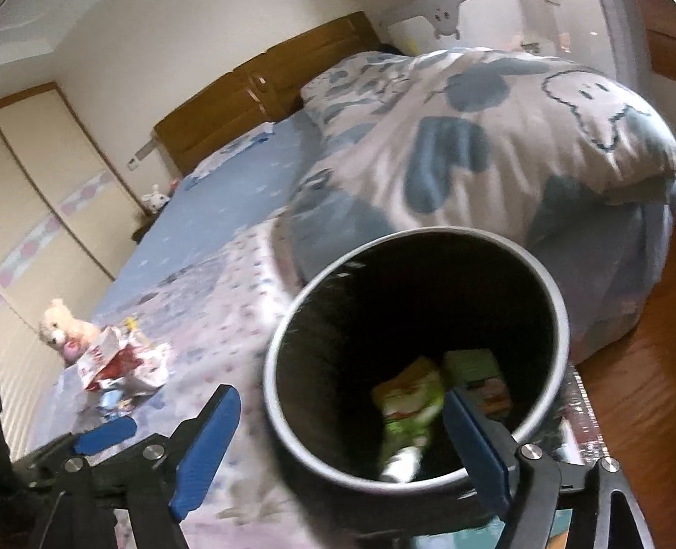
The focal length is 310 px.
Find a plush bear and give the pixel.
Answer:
[62,332]

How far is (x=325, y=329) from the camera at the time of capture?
0.865 ft

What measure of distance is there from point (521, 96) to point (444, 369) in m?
0.339

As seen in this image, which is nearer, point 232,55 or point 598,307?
point 598,307

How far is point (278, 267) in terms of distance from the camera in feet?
1.277

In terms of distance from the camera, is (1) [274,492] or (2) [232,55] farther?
(2) [232,55]

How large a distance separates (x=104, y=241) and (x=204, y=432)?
2.466m

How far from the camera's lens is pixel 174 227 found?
121.3cm

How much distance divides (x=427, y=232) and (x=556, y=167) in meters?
0.169

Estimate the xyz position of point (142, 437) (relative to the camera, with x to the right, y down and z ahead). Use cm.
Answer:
(-20.7, 16.5, 24.3)

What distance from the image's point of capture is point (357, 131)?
51.4cm

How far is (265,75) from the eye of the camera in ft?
5.940

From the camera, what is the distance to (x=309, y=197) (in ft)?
1.307

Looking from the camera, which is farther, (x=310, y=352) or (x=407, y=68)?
(x=407, y=68)

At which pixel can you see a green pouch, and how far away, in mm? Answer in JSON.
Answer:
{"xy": [407, 408], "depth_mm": 227}

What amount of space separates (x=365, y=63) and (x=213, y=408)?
1919 millimetres

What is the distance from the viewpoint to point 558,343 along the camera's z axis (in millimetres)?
129

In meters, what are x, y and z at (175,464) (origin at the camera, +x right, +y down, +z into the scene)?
(-0.042, 0.047, 0.060)

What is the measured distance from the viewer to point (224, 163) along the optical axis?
1.762m

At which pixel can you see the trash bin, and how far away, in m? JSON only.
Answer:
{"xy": [560, 313], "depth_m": 0.139}
